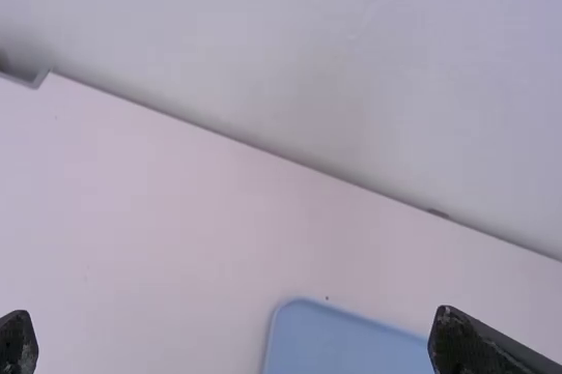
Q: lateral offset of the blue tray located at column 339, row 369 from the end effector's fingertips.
right by 0.106 m
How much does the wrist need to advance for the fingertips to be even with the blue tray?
0.212 m
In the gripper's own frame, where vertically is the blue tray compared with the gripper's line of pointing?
down by 0.271 m
